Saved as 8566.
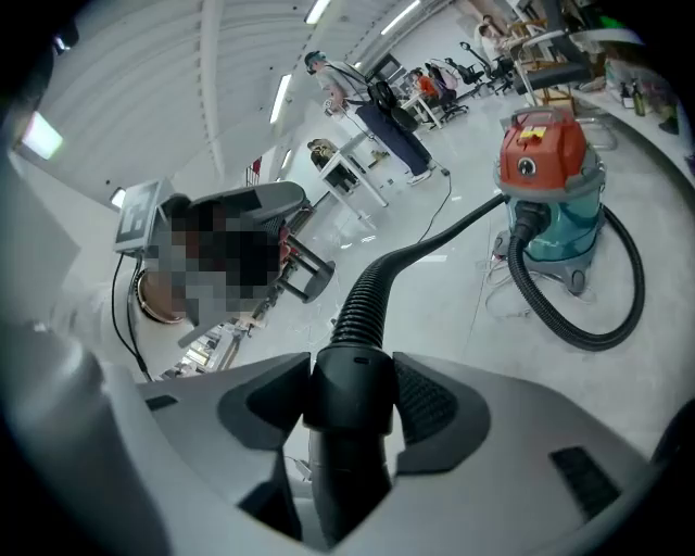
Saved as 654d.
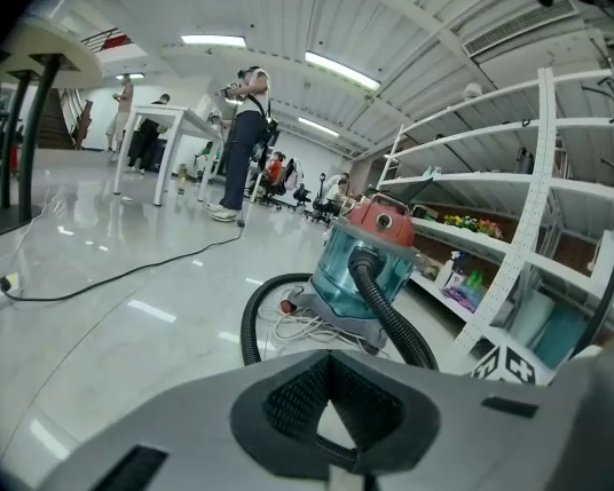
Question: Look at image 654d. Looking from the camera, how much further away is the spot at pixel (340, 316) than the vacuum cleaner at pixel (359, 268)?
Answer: 0.14 metres

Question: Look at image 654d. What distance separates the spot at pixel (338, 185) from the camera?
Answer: 3.96 metres

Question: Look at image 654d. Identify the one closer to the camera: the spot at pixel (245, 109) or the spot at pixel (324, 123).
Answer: the spot at pixel (245, 109)

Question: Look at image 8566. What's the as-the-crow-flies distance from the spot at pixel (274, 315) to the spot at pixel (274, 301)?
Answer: 0.59 metres

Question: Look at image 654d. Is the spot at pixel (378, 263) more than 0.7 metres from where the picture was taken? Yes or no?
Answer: no

